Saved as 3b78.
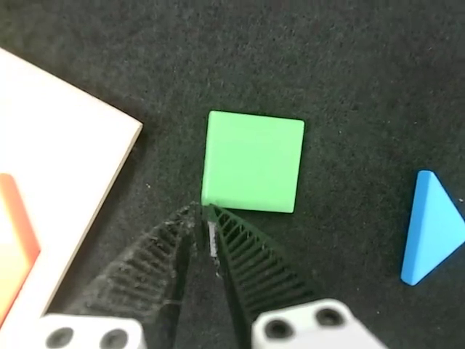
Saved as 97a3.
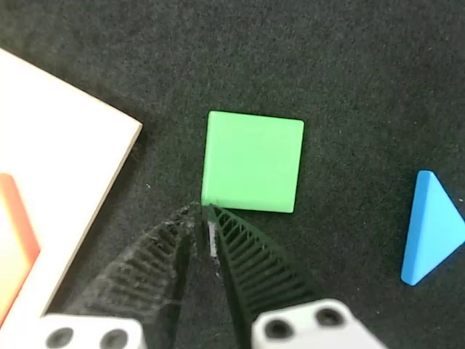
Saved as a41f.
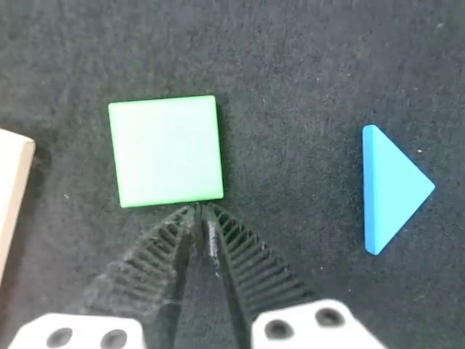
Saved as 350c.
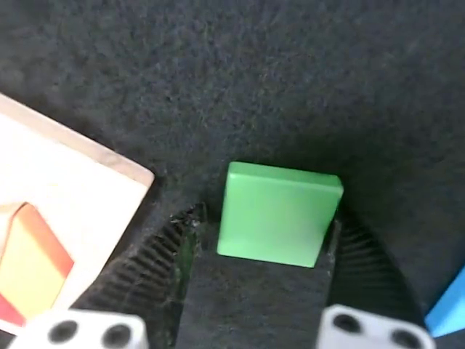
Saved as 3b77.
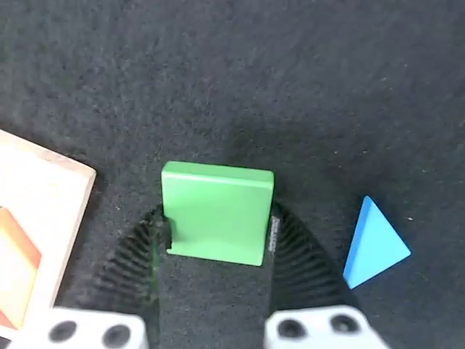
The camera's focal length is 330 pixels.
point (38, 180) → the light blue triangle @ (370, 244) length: 15 cm
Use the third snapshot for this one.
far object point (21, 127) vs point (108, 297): point (21, 127)
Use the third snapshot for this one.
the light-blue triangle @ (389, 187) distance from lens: 12 cm
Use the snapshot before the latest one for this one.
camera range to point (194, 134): 10 cm
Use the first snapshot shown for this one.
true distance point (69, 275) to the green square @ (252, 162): 9 cm
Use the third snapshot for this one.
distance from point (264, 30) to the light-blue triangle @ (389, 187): 7 cm
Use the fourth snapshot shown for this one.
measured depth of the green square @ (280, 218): 11 cm
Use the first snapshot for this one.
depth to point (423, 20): 13 cm
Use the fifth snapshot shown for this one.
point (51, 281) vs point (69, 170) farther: point (51, 281)
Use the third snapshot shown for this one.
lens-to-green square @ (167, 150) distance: 11 cm
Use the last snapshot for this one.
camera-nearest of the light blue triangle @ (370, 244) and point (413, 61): point (413, 61)
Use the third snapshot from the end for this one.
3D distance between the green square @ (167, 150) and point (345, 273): 9 cm
